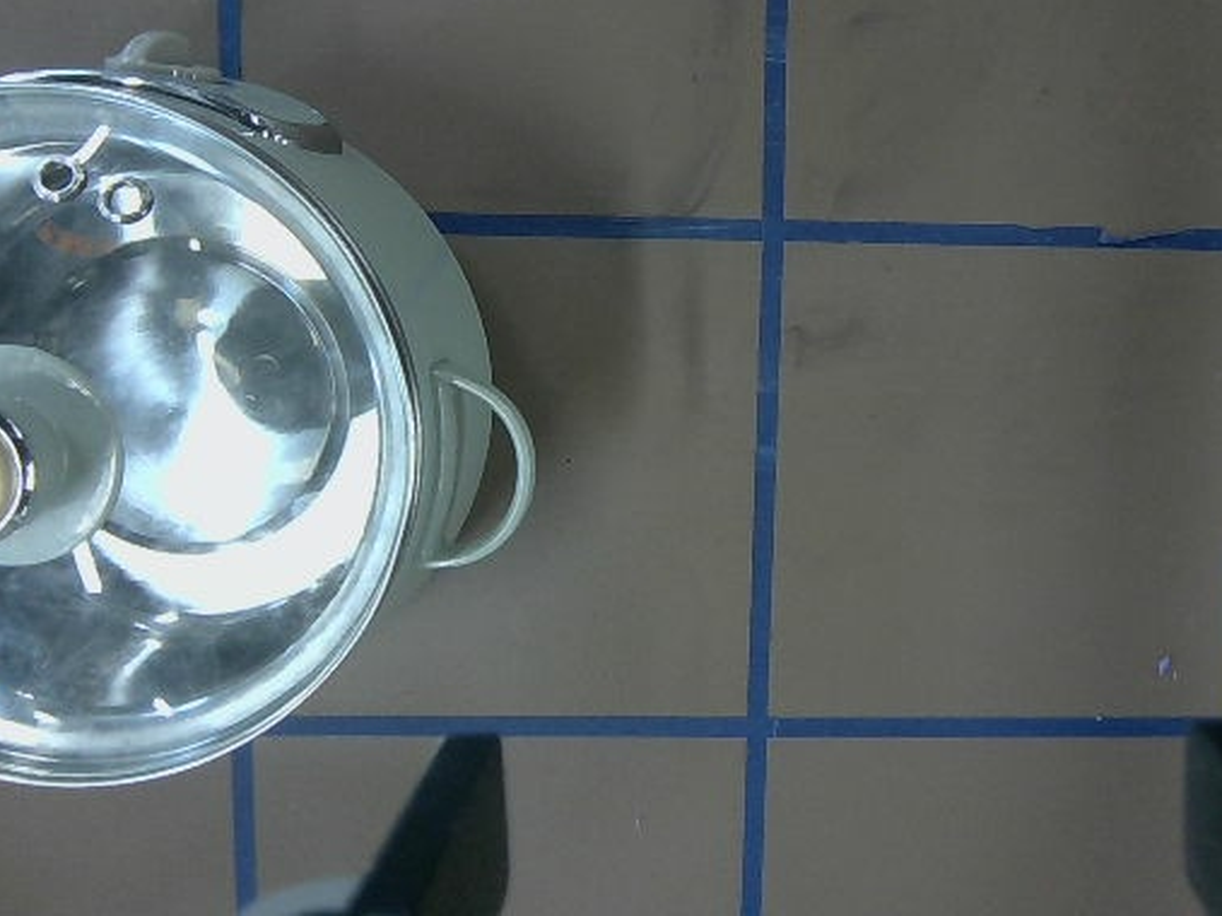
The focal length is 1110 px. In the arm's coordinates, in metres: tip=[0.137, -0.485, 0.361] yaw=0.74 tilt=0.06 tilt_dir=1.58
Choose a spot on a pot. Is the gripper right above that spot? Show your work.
Pot: at (242, 403)
Spot straight below the gripper: (753, 421)
Gap right in the image ≈ -0.195 m
Gap up in the image ≈ 0.022 m
Image right, in the arm's axes = (cos(yaw), sin(yaw)) = (cos(0.74), sin(0.74)) = (0.738, 0.674)
Image up, in the arm's axes = (-sin(yaw), cos(yaw)) = (-0.674, 0.738)
Move = gap right * image right + gap up * image up = -0.195 * (0.738, 0.674) + 0.022 * (-0.674, 0.738) = (-0.159, -0.115) m
Target = tip + move = (0.137, -0.485) + (-0.159, -0.115) = (-0.022, -0.600) m
Distance to move = sqrt((-0.159)^2 + (-0.115)^2) = 0.196 m
Lined up (within 0.02 m)? 0.196 >= 0.02, so no
